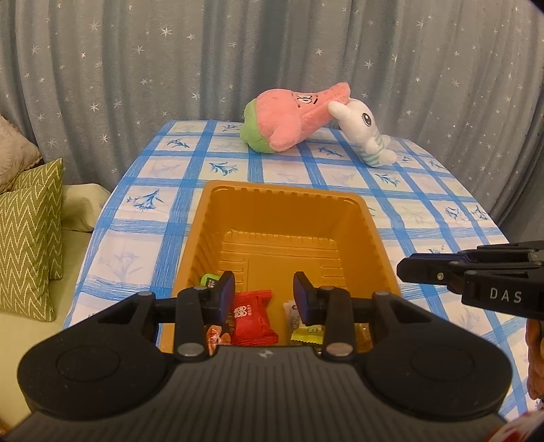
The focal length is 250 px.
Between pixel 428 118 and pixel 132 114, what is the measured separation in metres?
1.029

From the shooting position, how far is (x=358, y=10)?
1.615 feet

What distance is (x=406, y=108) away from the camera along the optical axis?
734 millimetres

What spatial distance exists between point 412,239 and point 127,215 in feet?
1.506

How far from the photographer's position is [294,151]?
0.561 m

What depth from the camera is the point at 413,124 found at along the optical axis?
770mm

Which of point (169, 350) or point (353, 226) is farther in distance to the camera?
point (353, 226)

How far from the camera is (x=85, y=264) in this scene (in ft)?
0.888

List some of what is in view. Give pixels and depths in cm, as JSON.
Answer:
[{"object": "pink plush", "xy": [289, 121], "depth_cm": 46.1}, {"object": "white bunny plush", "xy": [364, 134], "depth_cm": 47.2}, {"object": "yellow-green candy", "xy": [308, 332], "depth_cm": 21.7}, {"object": "red packet", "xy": [253, 318], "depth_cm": 23.0}, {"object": "orange plastic tray", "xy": [284, 204], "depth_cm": 33.5}]

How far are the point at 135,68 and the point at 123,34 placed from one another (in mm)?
119

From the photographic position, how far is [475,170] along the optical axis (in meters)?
0.901

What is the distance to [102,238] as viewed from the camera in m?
0.308

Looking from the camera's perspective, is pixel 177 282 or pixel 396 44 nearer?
pixel 177 282

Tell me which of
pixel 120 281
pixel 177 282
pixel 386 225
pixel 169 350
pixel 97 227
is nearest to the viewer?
pixel 169 350

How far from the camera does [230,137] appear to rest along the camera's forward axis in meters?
0.589

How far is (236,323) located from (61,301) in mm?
663

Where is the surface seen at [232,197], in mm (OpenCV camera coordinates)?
(-42, -23, 328)

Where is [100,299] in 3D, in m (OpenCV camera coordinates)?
(-0.192, 0.099, 0.239)
